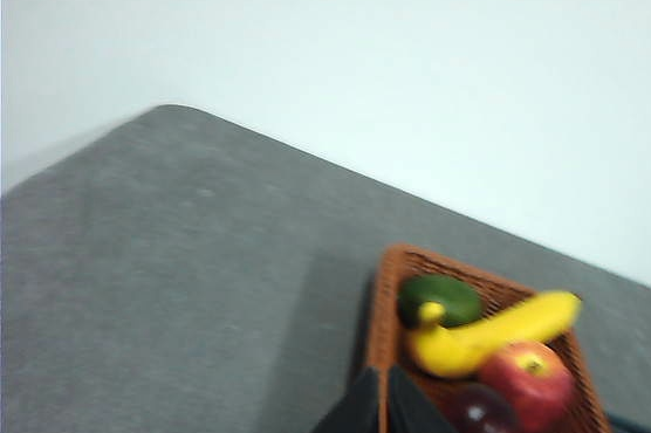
<question>Suppose a camera move to centre the apple at (529, 380) is too large. Which side of centre will the apple at (529, 380) end up on, right or left?</question>
<answer>left</answer>
<question>To centre the apple at (529, 380) in view, should the wrist camera pan right or left?</question>
<answer>right</answer>
